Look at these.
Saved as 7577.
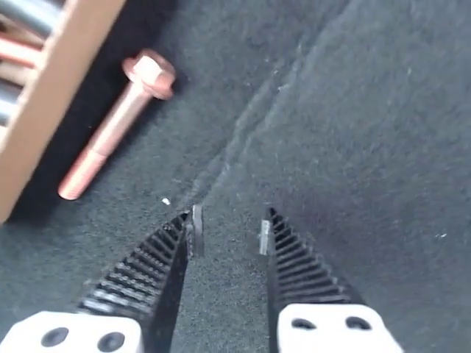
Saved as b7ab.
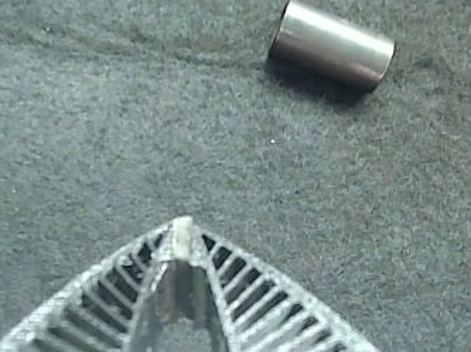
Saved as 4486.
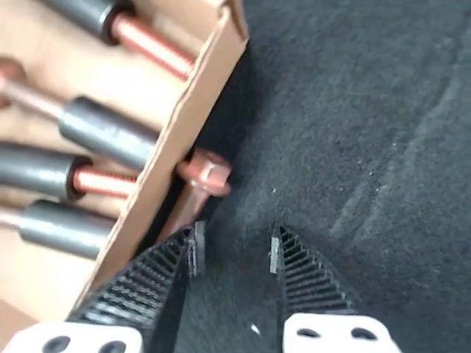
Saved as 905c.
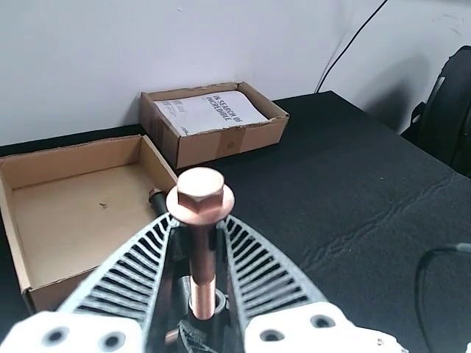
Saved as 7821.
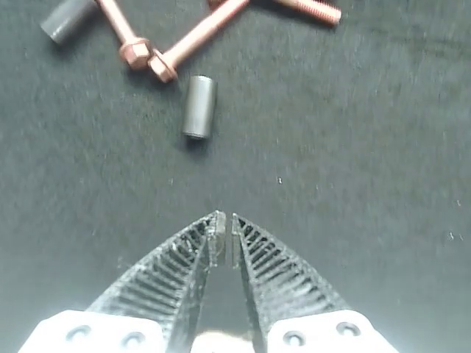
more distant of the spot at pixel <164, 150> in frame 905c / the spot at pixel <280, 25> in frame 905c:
The spot at pixel <280, 25> in frame 905c
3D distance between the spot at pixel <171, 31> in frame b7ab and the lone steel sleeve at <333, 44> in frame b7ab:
4.7 cm
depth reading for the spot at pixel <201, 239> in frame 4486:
11.6 cm
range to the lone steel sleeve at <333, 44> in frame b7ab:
18.0 cm
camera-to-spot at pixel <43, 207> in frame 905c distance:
31.5 cm
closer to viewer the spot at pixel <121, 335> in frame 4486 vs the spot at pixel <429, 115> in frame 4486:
The spot at pixel <121, 335> in frame 4486
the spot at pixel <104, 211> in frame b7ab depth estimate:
16.5 cm
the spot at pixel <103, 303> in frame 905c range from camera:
8.1 cm
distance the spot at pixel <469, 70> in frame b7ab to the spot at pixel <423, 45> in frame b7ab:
1.6 cm
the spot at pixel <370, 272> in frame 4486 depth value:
12.1 cm
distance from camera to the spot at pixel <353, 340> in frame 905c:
6.8 cm
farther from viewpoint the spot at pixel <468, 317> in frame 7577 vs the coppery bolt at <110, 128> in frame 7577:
The spot at pixel <468, 317> in frame 7577
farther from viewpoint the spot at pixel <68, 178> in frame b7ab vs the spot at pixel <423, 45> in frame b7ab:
The spot at pixel <423, 45> in frame b7ab
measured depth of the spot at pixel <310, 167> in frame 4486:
12.1 cm
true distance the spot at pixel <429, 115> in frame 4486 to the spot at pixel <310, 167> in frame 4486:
4.2 cm
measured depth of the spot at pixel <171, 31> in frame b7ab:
18.6 cm
